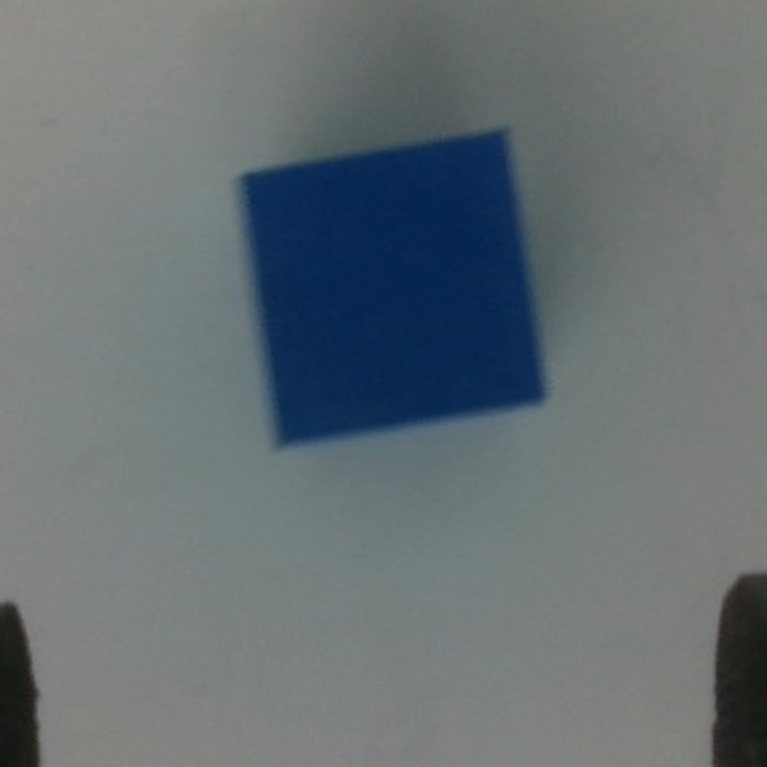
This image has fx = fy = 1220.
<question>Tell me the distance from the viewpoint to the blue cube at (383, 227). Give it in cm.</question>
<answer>20.2 cm</answer>
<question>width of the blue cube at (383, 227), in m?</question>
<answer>0.044 m</answer>
